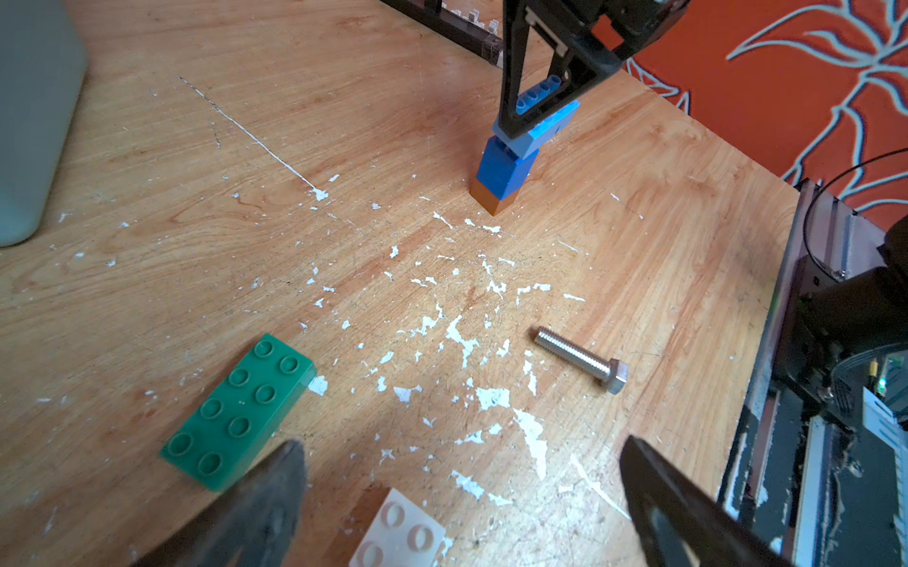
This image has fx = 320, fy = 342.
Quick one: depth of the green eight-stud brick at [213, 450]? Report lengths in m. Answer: The depth of the green eight-stud brick at [213, 450] is 0.148 metres.
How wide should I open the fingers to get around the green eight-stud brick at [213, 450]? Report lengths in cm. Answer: The true width of the green eight-stud brick at [213, 450] is 3.5 centimetres.
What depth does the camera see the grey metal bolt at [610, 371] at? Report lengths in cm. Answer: From where the picture was taken, the grey metal bolt at [610, 371] is about 21.9 centimetres away.
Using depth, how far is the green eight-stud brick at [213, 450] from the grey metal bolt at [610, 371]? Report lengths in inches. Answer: The green eight-stud brick at [213, 450] and the grey metal bolt at [610, 371] sit about 9.1 inches from each other.
